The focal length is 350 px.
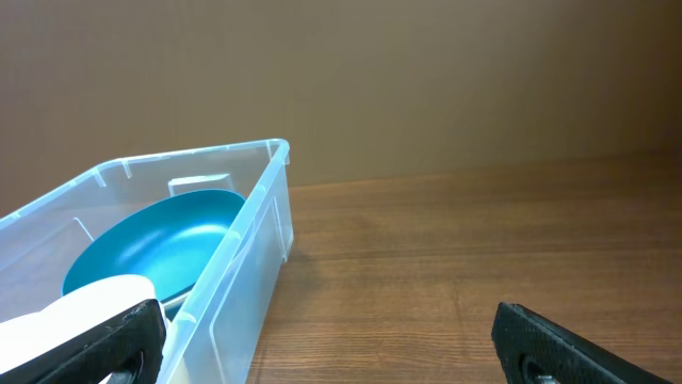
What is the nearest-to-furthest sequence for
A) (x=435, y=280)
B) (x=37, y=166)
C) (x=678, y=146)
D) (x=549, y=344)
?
(x=549, y=344) → (x=435, y=280) → (x=678, y=146) → (x=37, y=166)

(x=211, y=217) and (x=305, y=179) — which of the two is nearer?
(x=211, y=217)

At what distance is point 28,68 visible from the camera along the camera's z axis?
0.582 meters

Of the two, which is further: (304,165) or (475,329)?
(304,165)

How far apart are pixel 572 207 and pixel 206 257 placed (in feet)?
1.555

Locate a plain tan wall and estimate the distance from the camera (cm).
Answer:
(427,86), 55.2 cm

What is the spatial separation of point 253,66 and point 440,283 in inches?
16.98

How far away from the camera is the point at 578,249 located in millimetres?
380

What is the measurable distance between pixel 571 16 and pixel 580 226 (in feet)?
1.010

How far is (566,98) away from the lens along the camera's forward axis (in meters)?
0.545

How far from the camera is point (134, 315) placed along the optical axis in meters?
0.081

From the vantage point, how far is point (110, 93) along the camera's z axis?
0.593 metres

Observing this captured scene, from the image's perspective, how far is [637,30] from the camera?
0.496 meters

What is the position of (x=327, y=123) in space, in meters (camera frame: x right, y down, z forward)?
(-0.017, -0.116, 0.592)

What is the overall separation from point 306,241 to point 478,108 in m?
0.352

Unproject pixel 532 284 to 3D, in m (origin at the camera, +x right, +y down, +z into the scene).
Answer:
(0.195, 0.093, 0.344)

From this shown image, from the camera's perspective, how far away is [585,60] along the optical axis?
51.8cm

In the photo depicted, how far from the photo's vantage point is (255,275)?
1.040ft
